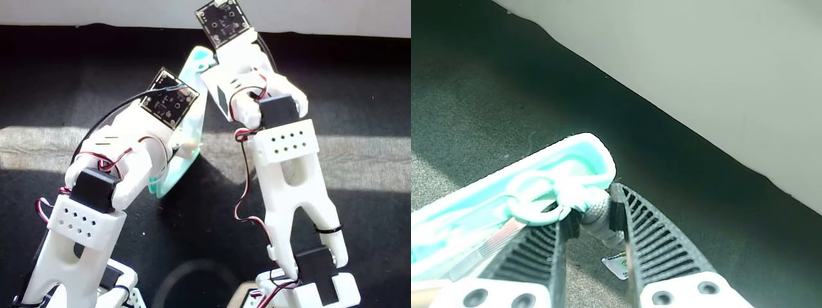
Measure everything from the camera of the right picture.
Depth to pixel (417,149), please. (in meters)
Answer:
I'd say 0.266 meters.
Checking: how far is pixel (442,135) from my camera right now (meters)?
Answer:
About 0.277 meters.
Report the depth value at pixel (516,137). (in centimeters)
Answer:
29.3 centimeters, roughly.
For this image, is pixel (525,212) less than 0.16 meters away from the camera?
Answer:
yes
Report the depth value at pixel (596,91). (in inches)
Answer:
Roughly 13.3 inches from the viewpoint.
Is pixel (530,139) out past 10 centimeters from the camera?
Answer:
yes
